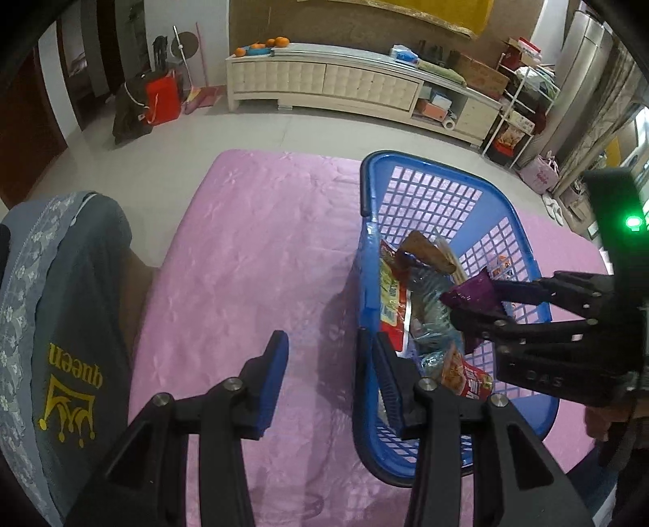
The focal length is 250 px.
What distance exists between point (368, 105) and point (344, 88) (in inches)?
7.12

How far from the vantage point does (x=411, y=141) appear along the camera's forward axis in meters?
1.28

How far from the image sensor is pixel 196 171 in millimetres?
975

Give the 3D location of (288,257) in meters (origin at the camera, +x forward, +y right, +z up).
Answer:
(0.291, -0.047, 0.017)

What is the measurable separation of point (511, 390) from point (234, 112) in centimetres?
172.8

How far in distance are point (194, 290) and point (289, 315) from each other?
0.11m

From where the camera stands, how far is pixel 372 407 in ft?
0.36

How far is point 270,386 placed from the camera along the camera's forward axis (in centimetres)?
8.0

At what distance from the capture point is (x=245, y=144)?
1.09m

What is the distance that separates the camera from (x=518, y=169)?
1386 mm

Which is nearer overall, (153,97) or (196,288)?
(196,288)

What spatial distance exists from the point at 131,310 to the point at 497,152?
6.849ft

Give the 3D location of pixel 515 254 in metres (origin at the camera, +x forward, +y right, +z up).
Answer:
(0.202, 0.192, 0.018)

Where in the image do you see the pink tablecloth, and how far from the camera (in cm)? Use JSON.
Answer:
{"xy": [243, 251], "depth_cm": 28.7}

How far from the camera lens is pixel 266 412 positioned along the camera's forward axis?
0.07m

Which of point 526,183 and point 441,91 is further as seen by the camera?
point 526,183

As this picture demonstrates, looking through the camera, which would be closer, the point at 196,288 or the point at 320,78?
the point at 196,288

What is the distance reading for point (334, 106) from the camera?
1261 mm
